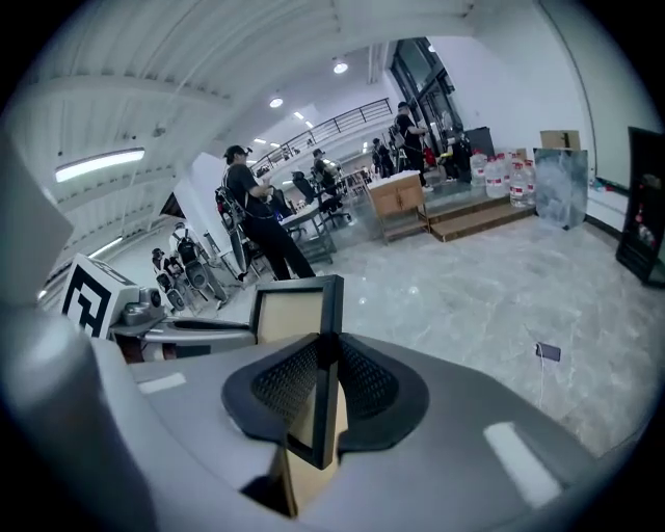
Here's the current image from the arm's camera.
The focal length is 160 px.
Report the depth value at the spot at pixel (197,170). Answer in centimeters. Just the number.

240.5

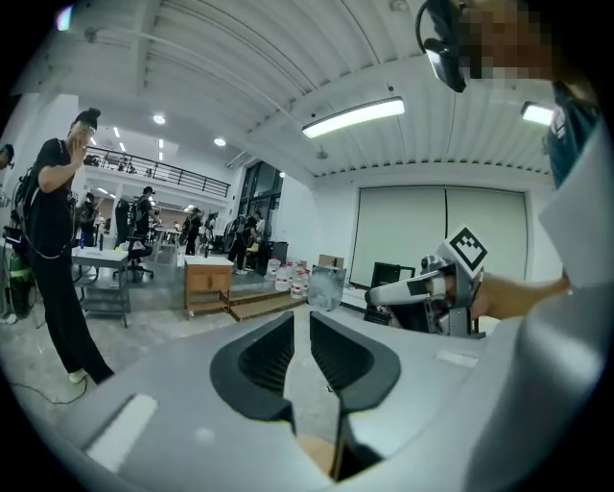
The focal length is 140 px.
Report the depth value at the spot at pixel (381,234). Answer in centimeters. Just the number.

283.2

